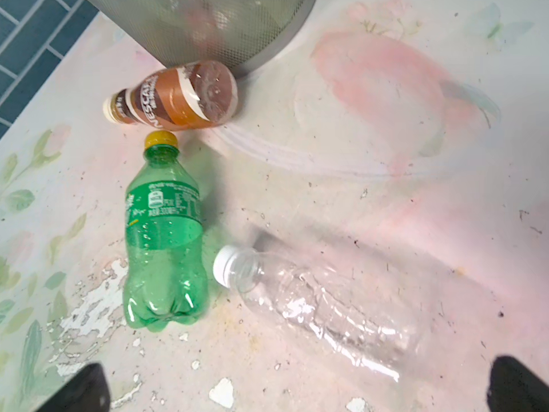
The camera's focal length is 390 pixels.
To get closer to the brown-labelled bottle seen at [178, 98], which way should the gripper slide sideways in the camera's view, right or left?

left

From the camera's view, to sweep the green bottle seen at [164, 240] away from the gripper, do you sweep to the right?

no

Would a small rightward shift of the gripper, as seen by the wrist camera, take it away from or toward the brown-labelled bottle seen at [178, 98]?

away from

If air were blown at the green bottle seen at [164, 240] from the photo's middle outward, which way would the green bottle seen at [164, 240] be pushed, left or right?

left

